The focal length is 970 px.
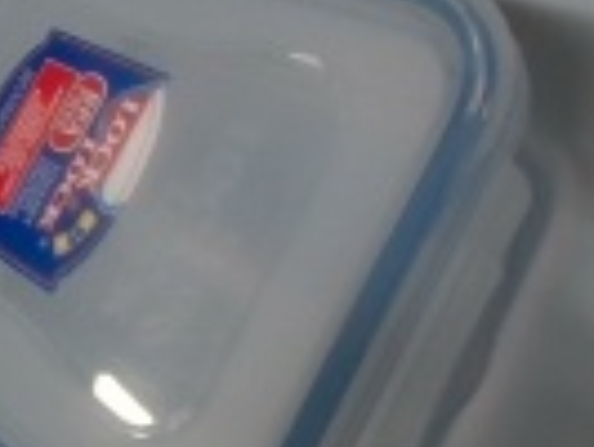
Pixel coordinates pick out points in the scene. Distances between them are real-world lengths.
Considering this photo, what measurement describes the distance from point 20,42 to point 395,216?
8.1 centimetres

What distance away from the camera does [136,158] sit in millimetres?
141

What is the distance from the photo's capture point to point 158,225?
0.136 metres

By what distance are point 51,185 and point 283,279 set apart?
0.045 m

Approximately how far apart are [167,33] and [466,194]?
2.18 inches

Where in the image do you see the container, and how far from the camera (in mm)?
(171, 225), 135 mm

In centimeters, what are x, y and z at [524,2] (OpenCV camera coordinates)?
(4.1, -4.0, 17.7)

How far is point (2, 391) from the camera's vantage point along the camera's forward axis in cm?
14.1

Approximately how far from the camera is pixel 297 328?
0.121m

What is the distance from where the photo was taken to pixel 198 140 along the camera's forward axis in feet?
0.449

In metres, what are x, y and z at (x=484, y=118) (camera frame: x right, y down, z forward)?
(0.022, -0.013, 0.118)

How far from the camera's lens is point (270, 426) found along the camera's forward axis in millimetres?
119

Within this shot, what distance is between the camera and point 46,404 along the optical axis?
5.37 inches

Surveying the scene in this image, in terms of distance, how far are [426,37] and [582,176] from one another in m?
0.051

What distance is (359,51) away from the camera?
0.129 meters
